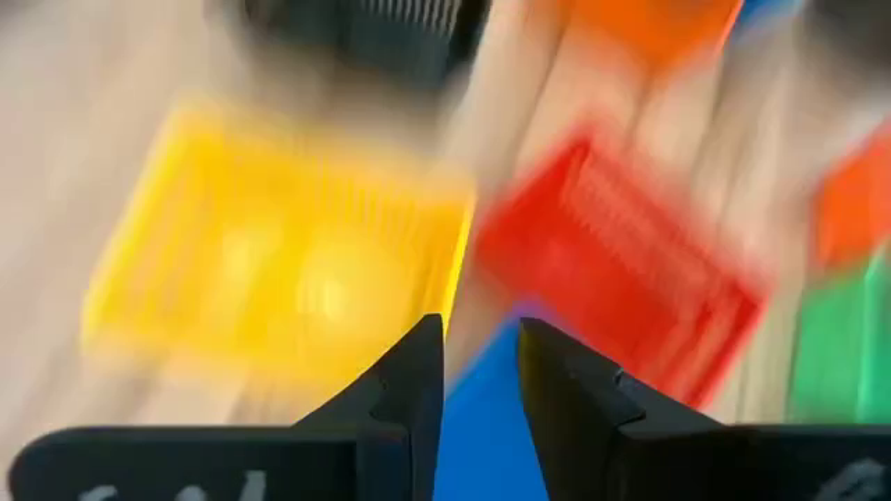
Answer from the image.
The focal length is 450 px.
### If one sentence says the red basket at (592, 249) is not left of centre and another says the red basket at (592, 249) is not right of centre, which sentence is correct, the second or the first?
the first

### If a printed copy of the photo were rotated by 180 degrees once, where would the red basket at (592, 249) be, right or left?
left

